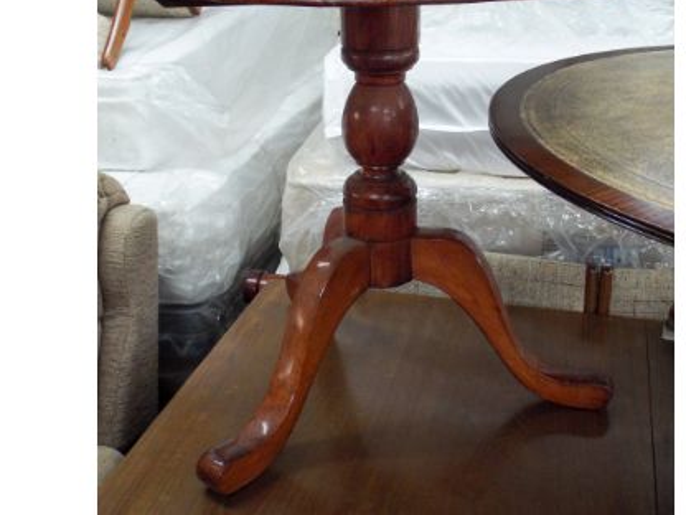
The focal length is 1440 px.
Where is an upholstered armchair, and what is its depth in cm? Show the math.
Position in the image: (127, 322)
Endpoints: (101, 477), (121, 187)
Apparent span = sqrt((121 - 101)^2 + (477 - 187)^2) = 291 px
Physical span: about 50.0 cm
Depth = focal length * physical span / apparent span = 1440 * 50.0 / 291 = 247.4 cm
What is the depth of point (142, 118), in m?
3.013
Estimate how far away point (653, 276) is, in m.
2.499
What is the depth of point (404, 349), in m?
2.411
